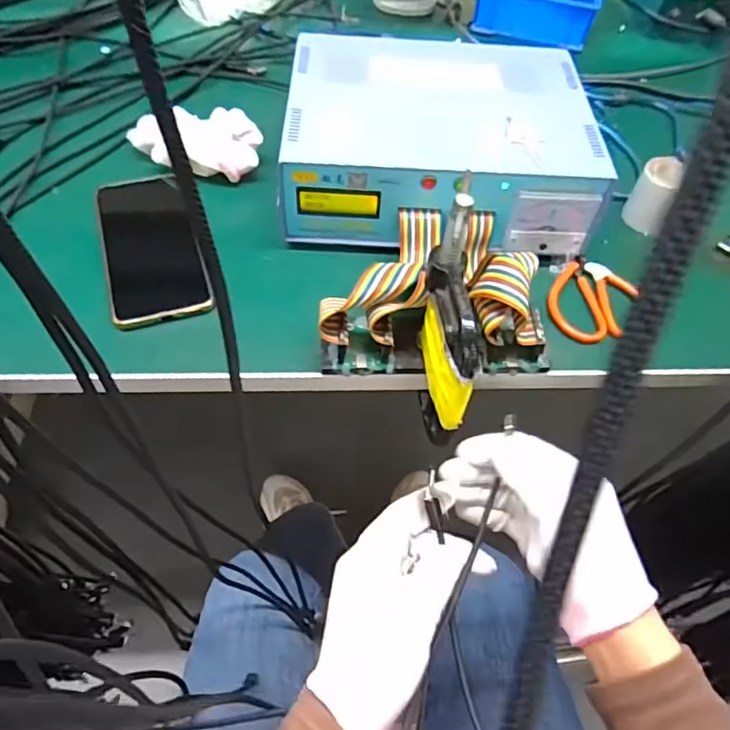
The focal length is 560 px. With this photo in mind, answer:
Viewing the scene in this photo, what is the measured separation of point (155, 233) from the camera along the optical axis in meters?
0.521

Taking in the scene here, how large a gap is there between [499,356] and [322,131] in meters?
0.219

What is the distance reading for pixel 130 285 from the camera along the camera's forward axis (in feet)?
1.693

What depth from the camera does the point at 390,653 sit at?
310 millimetres

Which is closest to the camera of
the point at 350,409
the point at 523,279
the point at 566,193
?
the point at 523,279

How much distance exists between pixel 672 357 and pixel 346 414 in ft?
2.247

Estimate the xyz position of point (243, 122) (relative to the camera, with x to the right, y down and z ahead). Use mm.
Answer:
(-110, -220, 513)

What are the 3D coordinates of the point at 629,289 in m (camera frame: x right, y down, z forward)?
(0.219, -0.062, 0.468)

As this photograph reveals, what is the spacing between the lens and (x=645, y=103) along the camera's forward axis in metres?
0.626

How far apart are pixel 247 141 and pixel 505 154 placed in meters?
0.231

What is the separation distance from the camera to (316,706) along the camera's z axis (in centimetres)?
29.8

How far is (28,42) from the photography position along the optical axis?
637 mm

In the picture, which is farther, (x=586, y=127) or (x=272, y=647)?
(x=272, y=647)

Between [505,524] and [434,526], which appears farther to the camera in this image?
[505,524]

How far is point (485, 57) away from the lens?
0.514 m

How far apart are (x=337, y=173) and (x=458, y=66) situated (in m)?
0.183

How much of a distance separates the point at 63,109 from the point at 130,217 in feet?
0.554

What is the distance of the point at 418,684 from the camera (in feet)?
0.980

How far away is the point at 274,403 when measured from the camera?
110.1 cm

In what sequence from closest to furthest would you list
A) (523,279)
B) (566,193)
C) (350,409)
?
(523,279) → (566,193) → (350,409)

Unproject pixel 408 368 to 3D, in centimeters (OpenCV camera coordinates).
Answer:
(3.1, 0.2, 40.7)

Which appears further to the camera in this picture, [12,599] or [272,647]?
[272,647]

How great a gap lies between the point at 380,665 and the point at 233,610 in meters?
0.288
